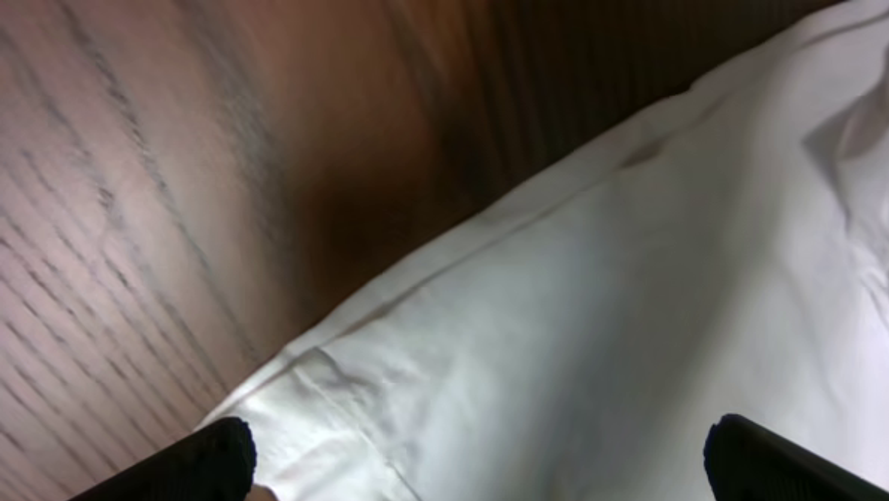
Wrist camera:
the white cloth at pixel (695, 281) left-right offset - Right by 8 centimeters
